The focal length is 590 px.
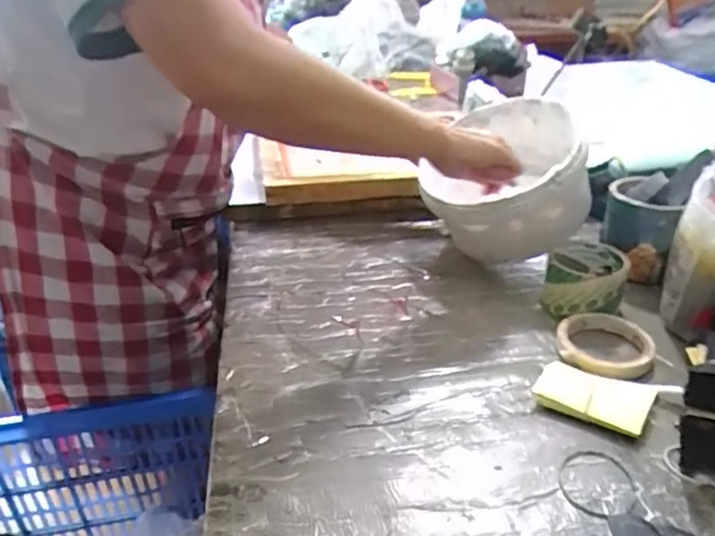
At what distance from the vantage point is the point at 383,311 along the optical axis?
0.658 metres

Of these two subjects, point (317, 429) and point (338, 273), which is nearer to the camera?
point (317, 429)

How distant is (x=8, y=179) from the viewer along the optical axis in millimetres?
650

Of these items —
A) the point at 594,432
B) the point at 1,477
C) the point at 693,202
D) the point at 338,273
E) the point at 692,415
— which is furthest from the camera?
the point at 1,477

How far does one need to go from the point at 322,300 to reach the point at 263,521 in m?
0.301

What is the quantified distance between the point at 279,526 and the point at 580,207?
0.513m

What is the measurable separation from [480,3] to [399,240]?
1146 mm

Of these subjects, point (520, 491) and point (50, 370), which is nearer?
point (520, 491)

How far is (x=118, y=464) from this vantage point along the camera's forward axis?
0.850m

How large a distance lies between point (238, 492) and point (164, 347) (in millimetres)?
363

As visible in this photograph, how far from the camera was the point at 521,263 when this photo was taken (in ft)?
2.418

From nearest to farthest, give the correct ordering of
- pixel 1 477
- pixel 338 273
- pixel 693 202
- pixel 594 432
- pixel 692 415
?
1. pixel 692 415
2. pixel 594 432
3. pixel 693 202
4. pixel 338 273
5. pixel 1 477

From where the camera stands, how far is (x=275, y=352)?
0.599m

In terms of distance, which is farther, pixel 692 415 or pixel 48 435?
pixel 48 435

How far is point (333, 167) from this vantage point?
105.1 cm

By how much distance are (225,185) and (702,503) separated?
0.616m

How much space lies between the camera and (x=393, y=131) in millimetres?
534

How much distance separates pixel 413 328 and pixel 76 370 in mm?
426

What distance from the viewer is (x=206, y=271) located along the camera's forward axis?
848mm

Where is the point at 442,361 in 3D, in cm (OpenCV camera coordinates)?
(8.5, 9.3, 58.3)

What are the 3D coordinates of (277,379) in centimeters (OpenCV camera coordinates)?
(-7.6, 10.6, 56.7)

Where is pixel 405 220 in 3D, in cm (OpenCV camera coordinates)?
(7.2, -7.0, 87.3)

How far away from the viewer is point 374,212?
35.26 inches
